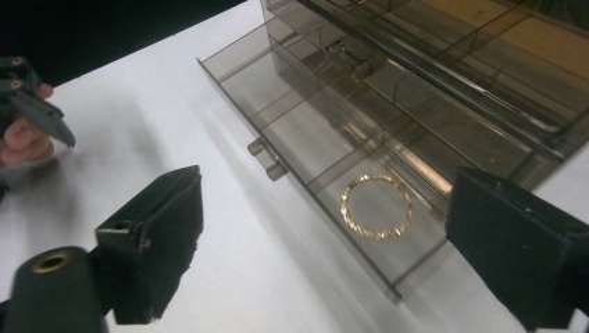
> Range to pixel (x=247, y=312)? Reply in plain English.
Along the camera's viewing axis, pixel (x=247, y=312) is 0.195 m out.
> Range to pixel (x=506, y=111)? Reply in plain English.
Along the camera's viewing axis, pixel (x=506, y=111) is 0.126 m out.
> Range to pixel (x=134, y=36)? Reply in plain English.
Along the camera's viewing axis, pixel (x=134, y=36) is 0.432 m out.
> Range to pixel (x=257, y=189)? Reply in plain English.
Along the camera's viewing axis, pixel (x=257, y=189) is 0.245 m out.
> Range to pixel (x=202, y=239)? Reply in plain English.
Along the camera's viewing axis, pixel (x=202, y=239) is 0.227 m out.
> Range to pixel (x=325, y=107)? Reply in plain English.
Along the camera's viewing axis, pixel (x=325, y=107) is 0.261 m out.
